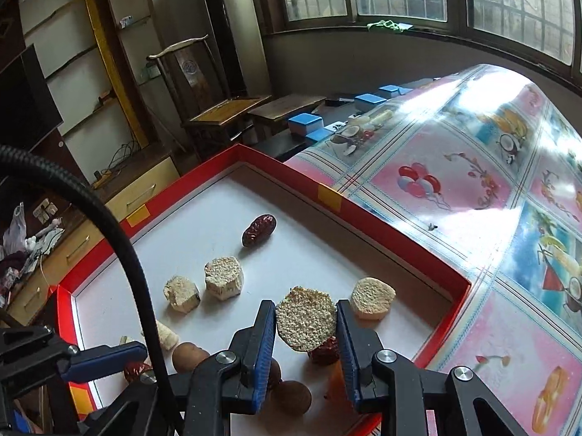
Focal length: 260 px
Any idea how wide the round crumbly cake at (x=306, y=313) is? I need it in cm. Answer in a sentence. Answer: In reality, the round crumbly cake at (x=306, y=313) is 3.0 cm wide.
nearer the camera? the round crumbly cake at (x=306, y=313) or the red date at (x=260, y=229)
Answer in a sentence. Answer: The nearer to the camera, of the round crumbly cake at (x=306, y=313) and the red date at (x=260, y=229), is the round crumbly cake.
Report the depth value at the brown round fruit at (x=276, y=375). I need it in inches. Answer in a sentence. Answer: The camera is separated from the brown round fruit at (x=276, y=375) by 5.0 in.
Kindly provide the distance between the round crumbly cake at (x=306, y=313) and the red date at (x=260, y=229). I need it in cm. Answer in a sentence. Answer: The estimated distance from the red date at (x=260, y=229) to the round crumbly cake at (x=306, y=313) is 9.8 cm.
